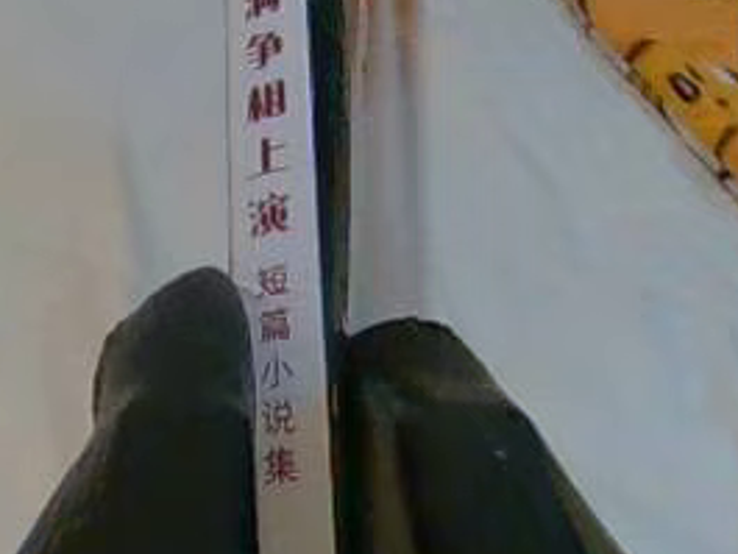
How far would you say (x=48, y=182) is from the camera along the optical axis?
1.507 ft

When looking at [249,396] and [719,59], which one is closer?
[249,396]

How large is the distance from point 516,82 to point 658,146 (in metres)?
0.080

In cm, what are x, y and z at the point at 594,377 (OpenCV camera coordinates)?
(7.5, 3.4, 40.2)

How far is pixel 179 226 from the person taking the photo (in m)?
0.444

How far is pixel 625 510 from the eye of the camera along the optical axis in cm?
35.1

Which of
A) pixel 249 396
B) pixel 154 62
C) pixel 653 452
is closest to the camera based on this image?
pixel 249 396

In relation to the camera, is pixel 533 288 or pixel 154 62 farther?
pixel 154 62

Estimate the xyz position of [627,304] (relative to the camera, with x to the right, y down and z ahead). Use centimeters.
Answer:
(9.4, 1.1, 43.9)

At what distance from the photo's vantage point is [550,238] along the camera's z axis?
1.551 ft

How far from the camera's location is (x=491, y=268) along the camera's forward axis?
44.9 centimetres

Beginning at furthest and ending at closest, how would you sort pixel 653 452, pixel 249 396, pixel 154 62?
pixel 154 62, pixel 653 452, pixel 249 396

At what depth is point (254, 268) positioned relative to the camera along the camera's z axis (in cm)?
8.9

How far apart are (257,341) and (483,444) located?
2.1 cm

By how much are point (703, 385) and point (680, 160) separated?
163 mm

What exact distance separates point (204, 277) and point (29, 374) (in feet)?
0.953

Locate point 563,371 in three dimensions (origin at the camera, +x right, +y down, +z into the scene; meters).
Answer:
(0.065, 0.033, 0.403)

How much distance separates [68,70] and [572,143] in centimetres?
24.4

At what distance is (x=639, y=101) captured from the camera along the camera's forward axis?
583mm

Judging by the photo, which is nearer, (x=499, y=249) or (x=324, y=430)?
(x=324, y=430)

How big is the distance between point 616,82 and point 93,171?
0.278 m

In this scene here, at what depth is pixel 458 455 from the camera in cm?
7.3

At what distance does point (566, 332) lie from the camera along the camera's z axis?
1.383 feet
